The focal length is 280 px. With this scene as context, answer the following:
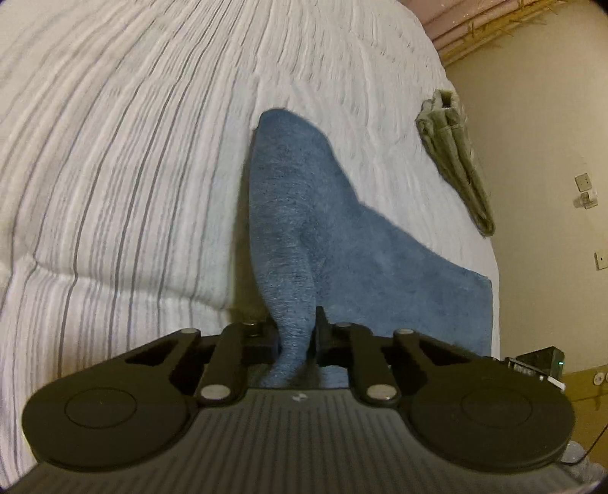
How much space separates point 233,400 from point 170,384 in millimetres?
17

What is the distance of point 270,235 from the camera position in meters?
0.146

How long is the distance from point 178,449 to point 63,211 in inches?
5.09

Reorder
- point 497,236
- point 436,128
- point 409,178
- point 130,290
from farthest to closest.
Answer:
point 497,236
point 436,128
point 409,178
point 130,290

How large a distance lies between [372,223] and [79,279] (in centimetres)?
19.6

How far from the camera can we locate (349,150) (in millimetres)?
288

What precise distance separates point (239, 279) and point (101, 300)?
3.04 inches

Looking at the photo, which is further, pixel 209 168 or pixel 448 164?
pixel 448 164

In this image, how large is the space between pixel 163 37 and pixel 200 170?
0.147 m

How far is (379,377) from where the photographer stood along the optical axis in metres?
0.068

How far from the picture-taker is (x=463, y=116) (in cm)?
47.0

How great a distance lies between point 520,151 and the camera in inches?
40.92

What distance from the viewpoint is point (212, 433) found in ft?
0.157

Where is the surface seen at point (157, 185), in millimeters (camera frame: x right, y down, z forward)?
(-79, -37, 142)

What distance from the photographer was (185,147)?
0.519ft

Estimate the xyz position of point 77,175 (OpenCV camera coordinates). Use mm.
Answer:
(-119, -40, 114)

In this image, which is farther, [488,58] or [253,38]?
[488,58]

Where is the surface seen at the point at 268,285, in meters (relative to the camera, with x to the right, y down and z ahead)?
(-0.015, 0.016, 0.136)

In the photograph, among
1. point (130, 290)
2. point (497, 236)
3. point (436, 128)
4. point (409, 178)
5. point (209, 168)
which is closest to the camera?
point (130, 290)

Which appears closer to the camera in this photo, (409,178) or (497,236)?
(409,178)

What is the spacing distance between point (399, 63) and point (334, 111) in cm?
35.9

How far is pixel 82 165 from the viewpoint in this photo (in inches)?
4.59

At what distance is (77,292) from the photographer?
0.344 feet
